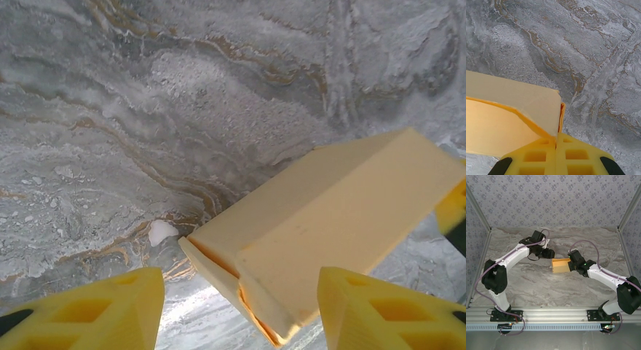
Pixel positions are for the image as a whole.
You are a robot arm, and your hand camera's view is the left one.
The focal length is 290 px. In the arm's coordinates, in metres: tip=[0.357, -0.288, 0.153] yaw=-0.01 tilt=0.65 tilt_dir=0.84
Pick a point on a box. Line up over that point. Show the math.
Box: at (341, 211)
Spot straight below the gripper: (160, 227)
Gap right in the image: about 0.068 m
Gap up in the image: about 0.018 m
Image right, in the arm's axes = (cos(yaw), sin(yaw)) = (cos(-0.01), sin(-0.01)) = (1.000, -0.010)
Image up, in the arm's axes = (-sin(yaw), cos(yaw)) = (0.010, 1.000)
Move = gap right * image right + gap up * image up = 0.068 * (1.000, -0.010) + 0.018 * (0.010, 1.000) = (0.068, 0.017) m
Goal = tip + move = (0.357, -0.288) + (0.068, 0.017) = (0.425, -0.271) m
Length of the move = sqrt(0.068^2 + 0.017^2) = 0.070 m
Lined up to begin with (within 0.02 m)? 0.070 >= 0.02, so no
